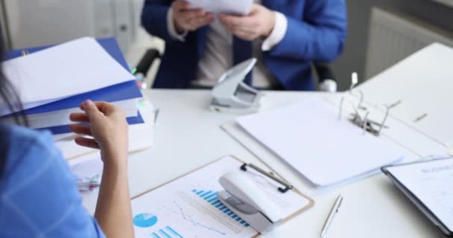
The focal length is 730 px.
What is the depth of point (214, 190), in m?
1.266
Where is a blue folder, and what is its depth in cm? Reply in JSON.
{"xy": [94, 94], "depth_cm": 128.7}
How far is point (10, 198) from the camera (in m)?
0.877
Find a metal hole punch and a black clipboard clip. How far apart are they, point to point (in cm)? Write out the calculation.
Metal hole punch: pixel (236, 91), depth ≈ 157.6 cm
Black clipboard clip: pixel (270, 176), depth ≈ 129.8 cm
Offset across the image ≈ 17.2 cm
Depth offset = 157.6 − 129.8 = 27.8 cm
Straight-line distance = √(offset across the image² + depth offset²) = √(17.2² + 27.8²) = 32.7 cm
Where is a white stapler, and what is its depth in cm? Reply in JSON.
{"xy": [249, 202], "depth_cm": 118.6}
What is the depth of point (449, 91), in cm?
145.3
